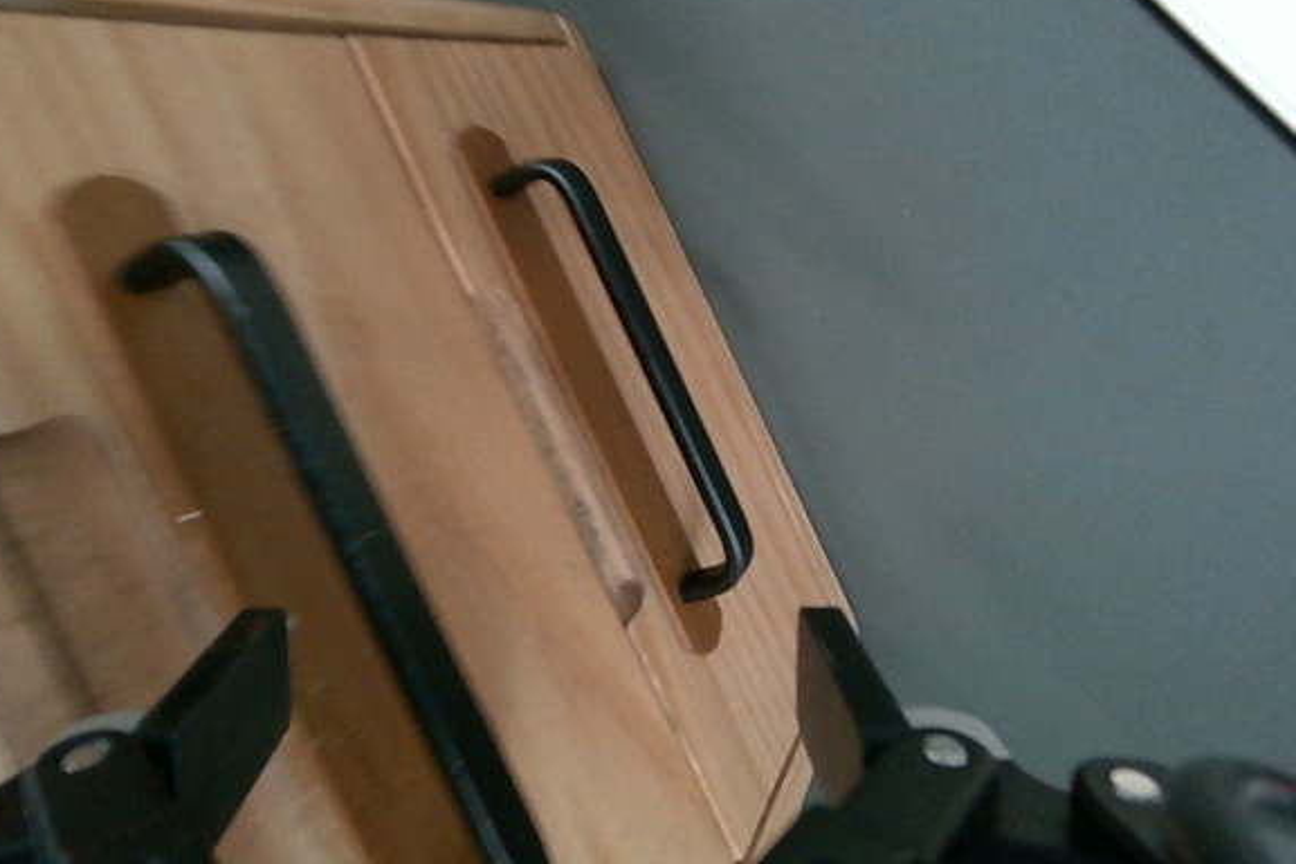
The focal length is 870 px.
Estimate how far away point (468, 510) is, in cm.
24.0
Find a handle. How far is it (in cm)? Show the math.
Location: (266, 335)
Edges: (171, 239), (518, 790)
Size in the image = sqrt((518 - 171)**2 + (790 - 239)**2) = 651 px
True size ~ 13.2 cm
Depth = focal length * true size / size in the image = 870 * 13.2 / 651 = 17.6 cm
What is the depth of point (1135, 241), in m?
0.331
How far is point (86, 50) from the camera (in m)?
0.196
